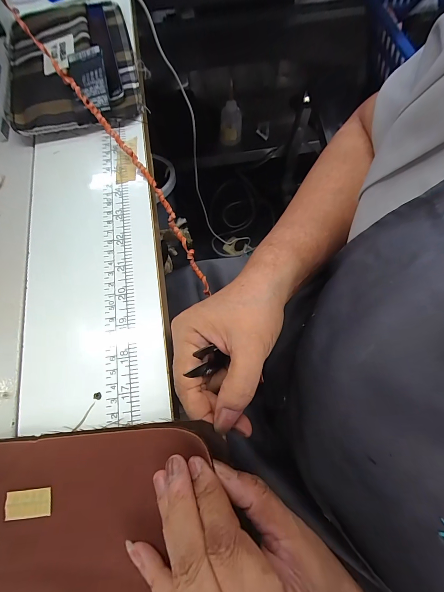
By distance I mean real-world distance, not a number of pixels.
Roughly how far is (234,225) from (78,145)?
0.894 m

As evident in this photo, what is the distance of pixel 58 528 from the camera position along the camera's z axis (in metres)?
0.162

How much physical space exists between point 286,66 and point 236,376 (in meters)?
1.297

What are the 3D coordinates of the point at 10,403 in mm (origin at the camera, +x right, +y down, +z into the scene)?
(-150, 76, 195)

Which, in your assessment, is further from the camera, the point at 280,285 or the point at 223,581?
the point at 280,285

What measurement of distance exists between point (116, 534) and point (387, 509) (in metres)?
0.161

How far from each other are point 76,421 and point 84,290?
0.098m

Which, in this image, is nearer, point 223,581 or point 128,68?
point 223,581

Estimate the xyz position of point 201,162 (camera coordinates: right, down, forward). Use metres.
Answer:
(-0.066, -0.409, 0.927)

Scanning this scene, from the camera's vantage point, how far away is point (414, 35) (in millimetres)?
646

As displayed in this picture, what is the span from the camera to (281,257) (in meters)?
0.230

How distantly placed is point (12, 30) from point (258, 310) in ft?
1.413

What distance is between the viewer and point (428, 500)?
145mm

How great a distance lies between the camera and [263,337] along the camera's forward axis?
0.196 metres

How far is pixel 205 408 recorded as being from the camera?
0.187 metres

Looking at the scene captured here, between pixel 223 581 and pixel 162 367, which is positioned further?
pixel 162 367

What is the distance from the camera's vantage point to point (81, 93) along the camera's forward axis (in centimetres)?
27.8

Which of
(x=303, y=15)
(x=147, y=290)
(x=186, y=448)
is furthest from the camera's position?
(x=303, y=15)

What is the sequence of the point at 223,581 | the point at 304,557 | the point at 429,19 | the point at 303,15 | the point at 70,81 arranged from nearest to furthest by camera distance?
the point at 223,581
the point at 304,557
the point at 70,81
the point at 429,19
the point at 303,15

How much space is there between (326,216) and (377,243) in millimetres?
72

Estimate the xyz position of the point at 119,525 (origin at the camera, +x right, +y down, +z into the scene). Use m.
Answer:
(-0.062, 0.138, 0.163)

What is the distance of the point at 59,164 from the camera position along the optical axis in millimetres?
275

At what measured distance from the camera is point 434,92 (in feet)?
0.565
